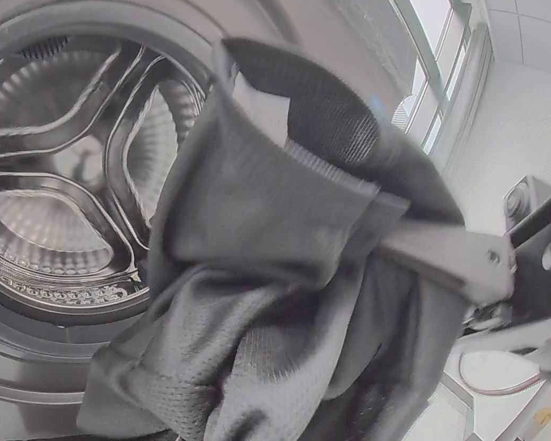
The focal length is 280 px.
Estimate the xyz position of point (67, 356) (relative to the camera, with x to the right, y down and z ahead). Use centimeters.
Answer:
(-20.4, 13.0, 19.7)

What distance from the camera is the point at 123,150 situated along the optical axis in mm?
429

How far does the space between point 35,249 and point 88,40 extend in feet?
1.252

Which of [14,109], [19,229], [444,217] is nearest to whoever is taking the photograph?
[444,217]

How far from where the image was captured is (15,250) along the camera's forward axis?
1.154 ft

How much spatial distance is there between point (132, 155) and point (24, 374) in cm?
39.4

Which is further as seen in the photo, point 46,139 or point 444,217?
point 46,139

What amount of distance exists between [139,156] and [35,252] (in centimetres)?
26.9

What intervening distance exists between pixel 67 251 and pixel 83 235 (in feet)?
0.153

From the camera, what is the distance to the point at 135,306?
30.0cm

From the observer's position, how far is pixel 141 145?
46.5 centimetres

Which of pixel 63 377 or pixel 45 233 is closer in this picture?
pixel 63 377

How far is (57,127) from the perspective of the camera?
0.341m

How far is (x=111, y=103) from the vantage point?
393 mm

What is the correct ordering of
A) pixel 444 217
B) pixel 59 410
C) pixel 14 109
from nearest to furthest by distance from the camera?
1. pixel 444 217
2. pixel 59 410
3. pixel 14 109

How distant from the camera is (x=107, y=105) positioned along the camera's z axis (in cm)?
38.9

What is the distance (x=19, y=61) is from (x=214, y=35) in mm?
358

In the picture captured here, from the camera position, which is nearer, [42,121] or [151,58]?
[42,121]

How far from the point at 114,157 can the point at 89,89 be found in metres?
0.121

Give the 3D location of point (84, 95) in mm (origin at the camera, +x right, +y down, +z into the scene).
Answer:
(-284, -216, 362)

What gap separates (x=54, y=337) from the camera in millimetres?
198

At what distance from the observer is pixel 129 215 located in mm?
483

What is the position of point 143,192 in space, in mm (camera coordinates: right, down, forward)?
(-250, -61, 496)
